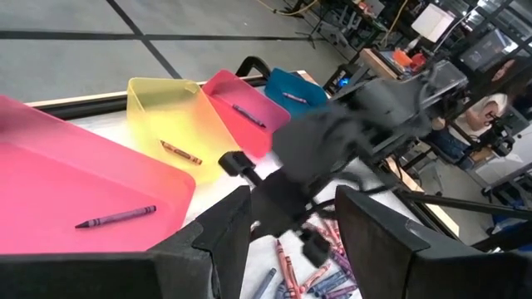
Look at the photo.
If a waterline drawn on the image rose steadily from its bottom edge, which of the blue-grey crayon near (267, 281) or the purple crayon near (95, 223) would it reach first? The blue-grey crayon
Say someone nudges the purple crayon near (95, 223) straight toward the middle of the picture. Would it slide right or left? Right
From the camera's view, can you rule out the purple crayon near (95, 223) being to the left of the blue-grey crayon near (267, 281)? No
